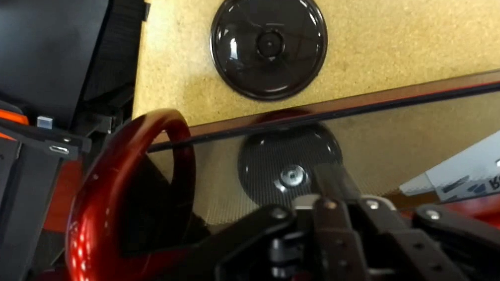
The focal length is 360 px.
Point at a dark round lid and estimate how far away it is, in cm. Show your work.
Pixel: (269, 35)
Edges: (210, 39), (326, 39)
Size in the image = 326 - 210 = 116 px
Physical size ≈ 12.2 cm
Distance from the camera = focal length × physical size / size in the image = 360 × 12.2 / 116 = 37.9 cm
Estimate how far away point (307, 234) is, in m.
0.12
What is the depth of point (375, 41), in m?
0.40
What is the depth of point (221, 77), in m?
0.40
